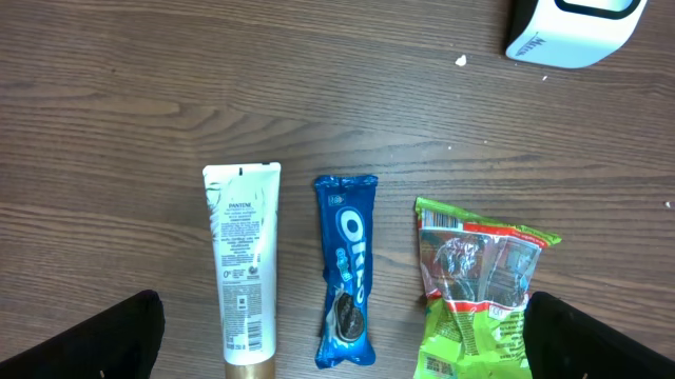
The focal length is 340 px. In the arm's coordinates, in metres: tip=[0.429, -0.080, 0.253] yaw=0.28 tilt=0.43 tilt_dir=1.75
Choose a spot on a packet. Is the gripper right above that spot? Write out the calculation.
Packet: pixel (479, 252)
Where the gripper would land: (326, 218)
Gap right in the image: about 0.152 m
Gap up in the image: about -0.033 m
Image right, in the arm's axes = (cos(yaw), sin(yaw)) = (cos(0.28), sin(0.28)) = (0.961, 0.276)
Image up, in the arm's axes = (-sin(yaw), cos(yaw)) = (-0.276, 0.961)
Move = gap right * image right + gap up * image up = 0.152 * (0.961, 0.276) + (-0.033) * (-0.276, 0.961) = (0.155, 0.010) m
Goal = tip + move = (0.429, -0.080) + (0.155, 0.010) = (0.584, -0.070) m
Length of the move = sqrt(0.155^2 + 0.010^2) = 0.155 m
Lined up (within 0.02 m)? 0.155 >= 0.02, so no
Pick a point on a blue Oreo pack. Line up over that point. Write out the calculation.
Blue Oreo pack: pixel (345, 194)
Where the gripper would land: (326, 218)
Gap right in the image: about 0.018 m
Gap up in the image: about 0.023 m
Image right, in the arm's axes = (cos(yaw), sin(yaw)) = (cos(0.28), sin(0.28)) = (0.961, 0.276)
Image up, in the arm's axes = (-sin(yaw), cos(yaw)) = (-0.276, 0.961)
Move = gap right * image right + gap up * image up = 0.018 * (0.961, 0.276) + 0.023 * (-0.276, 0.961) = (0.011, 0.027) m
Goal = tip + move = (0.429, -0.080) + (0.011, 0.027) = (0.440, -0.053) m
Length of the move = sqrt(0.011^2 + 0.027^2) = 0.029 m
Already lined up (within 0.02 m)? 0.029 >= 0.02, so no
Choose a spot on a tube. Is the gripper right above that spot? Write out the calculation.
Tube: pixel (243, 184)
Where the gripper would land: (326, 218)
Gap right in the image: about -0.083 m
Gap up in the image: about 0.031 m
Image right, in the arm's axes = (cos(yaw), sin(yaw)) = (cos(0.28), sin(0.28)) = (0.961, 0.276)
Image up, in the arm's axes = (-sin(yaw), cos(yaw)) = (-0.276, 0.961)
Move = gap right * image right + gap up * image up = -0.083 * (0.961, 0.276) + 0.031 * (-0.276, 0.961) = (-0.088, 0.007) m
Goal = tip + move = (0.429, -0.080) + (-0.088, 0.007) = (0.341, -0.073) m
Length of the move = sqrt((-0.088)^2 + 0.007^2) = 0.088 m
Lined up (within 0.02 m)? 0.088 >= 0.02, so no
